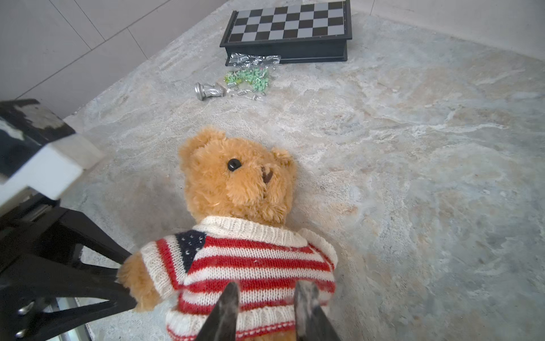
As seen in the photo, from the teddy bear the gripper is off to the right.
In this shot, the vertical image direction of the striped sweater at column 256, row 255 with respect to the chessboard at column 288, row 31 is down.
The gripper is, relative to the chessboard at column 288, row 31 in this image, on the left.
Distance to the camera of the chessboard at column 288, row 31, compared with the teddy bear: farther.
